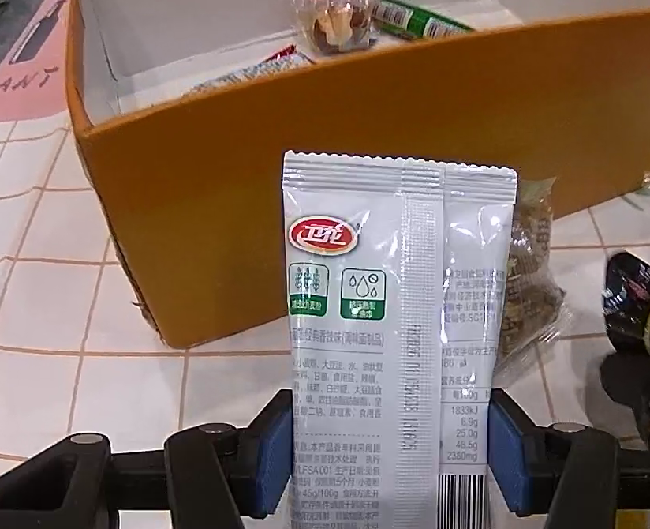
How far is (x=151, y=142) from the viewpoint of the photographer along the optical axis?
155 mm

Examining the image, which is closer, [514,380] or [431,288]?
[431,288]

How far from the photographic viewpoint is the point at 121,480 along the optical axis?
0.302ft

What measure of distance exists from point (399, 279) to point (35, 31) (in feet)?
1.391

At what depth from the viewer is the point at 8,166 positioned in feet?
1.023

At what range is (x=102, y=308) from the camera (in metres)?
0.249

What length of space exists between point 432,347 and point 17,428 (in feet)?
0.583

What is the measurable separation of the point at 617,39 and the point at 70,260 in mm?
257

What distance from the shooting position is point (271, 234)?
20.2 cm

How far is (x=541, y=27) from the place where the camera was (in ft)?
0.567

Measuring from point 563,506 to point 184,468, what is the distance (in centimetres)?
5.8

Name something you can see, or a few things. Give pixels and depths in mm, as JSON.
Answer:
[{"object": "orange box", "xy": [409, 108], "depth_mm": 181}, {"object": "white sachet", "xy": [396, 335], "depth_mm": 140}, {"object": "checked tablecloth", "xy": [25, 290], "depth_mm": 255}]

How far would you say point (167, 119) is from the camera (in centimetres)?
15.2

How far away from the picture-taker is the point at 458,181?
145 mm

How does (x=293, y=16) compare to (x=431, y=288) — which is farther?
(x=293, y=16)

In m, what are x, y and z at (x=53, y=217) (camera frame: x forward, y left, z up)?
(0.284, 0.142, 0.024)

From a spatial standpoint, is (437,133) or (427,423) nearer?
(427,423)

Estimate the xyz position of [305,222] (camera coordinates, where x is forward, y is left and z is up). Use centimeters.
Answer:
(14.3, 0.5, 1.0)
